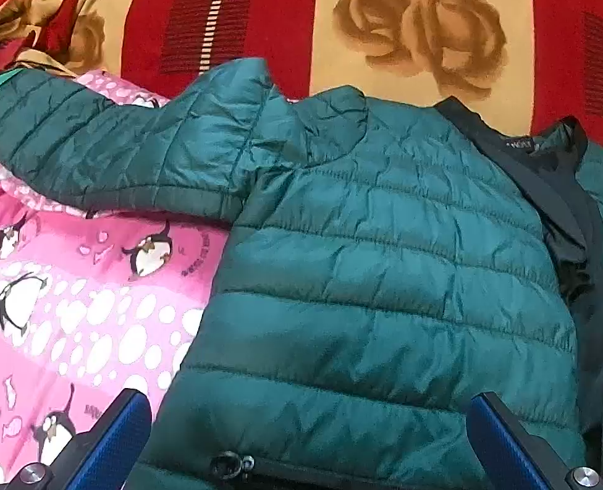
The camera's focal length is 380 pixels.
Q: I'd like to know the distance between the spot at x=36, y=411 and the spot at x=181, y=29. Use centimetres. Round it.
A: That's roughly 46 cm.
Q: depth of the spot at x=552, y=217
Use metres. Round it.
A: 0.25 m from the camera.
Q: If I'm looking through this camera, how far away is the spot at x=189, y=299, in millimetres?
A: The camera is 214 mm from the spot at x=189, y=299.
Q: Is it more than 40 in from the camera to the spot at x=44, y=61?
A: No.
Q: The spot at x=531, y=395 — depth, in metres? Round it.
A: It's 0.15 m away.
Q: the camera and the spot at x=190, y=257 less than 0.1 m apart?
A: No.
